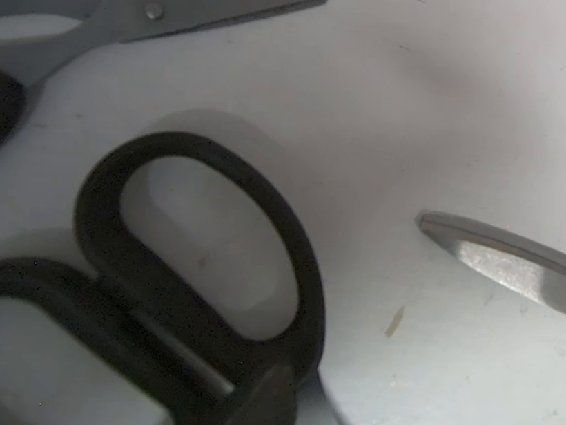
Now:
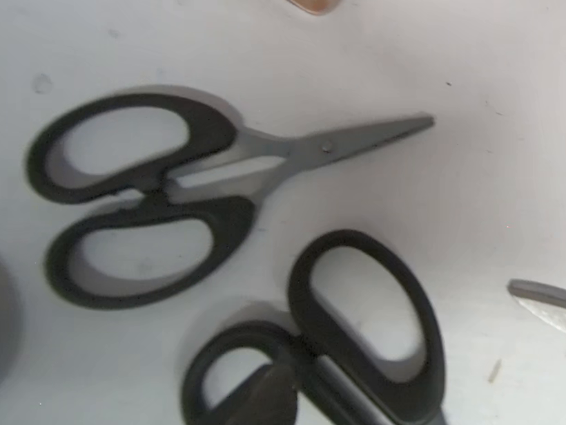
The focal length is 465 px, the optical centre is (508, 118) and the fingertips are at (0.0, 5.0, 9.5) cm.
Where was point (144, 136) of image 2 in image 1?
out of view
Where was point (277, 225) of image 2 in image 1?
[65, 120]
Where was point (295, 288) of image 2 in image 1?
[92, 212]
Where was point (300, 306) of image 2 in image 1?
[101, 239]
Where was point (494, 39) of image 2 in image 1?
out of view
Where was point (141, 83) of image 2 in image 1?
out of view
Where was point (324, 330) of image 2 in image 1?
[143, 275]
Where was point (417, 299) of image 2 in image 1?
[290, 233]
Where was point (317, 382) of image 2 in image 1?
[122, 344]
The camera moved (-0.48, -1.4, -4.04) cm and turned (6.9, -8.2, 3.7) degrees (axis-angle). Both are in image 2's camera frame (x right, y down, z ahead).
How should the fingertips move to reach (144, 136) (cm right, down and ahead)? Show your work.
Same point in image 1: out of view, so can't triangulate
Depth by eye ≈ 14.8 cm
Right of the camera = (x - centre x) * depth / focal length = (144 - 508) * 14.8 / 465 = -11.6 cm
Down from the camera = (y - centre y) * depth / focal length = (136 - 118) * 14.8 / 465 = 0.6 cm
Offset = (right, down, depth) - fingertips = (-11.6, 0.6, 14.8) - (0.0, 5.0, 9.5) = (-11.6, -4.4, 5.3) cm
Between the fingers? no
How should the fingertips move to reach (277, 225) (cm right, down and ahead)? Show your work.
Same point in image 1: (65, 120)
Lens distortion: small
Without the rotation = (65, 120) rotated by (-6.9, 8.2, -3.7) degrees = (176, 197)
Shift in x = 176 - 277 = -101 px
Pixels from centre = 176 - 508 = -332 px
Depth = (focal length * move right - pixels from centre * move ahead) / shift = (465 * (-0.48) - (-332) * (-4.04)) / (-101) = (-223.2 - 1341.28) / (-101) = -1564.48 / (-101) = 15.5 cm
Right of the camera ≈ -7.6 cm
Down from the camera ≈ 3.3 cm
Offset = (right, down, depth) - fingertips = (-7.6, 3.3, 15.5) - (0.0, 5.0, 9.5) = (-7.6, -1.7, 6.0) cm
Between the fingers? no
